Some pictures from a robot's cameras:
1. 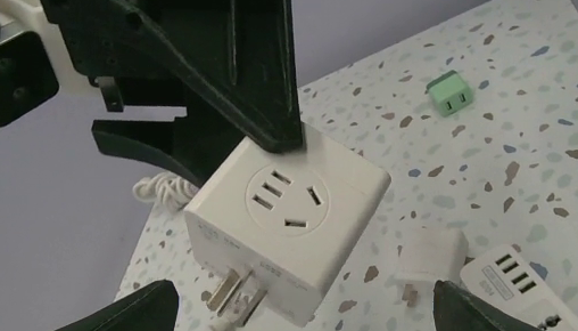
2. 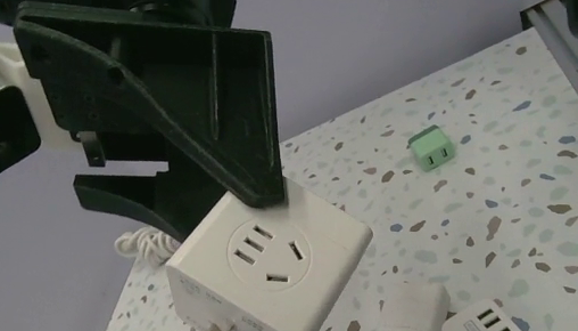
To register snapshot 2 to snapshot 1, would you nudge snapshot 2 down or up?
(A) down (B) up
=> B
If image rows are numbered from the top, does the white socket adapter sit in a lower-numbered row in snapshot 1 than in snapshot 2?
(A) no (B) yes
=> B
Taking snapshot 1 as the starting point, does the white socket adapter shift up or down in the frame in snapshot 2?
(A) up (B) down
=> B
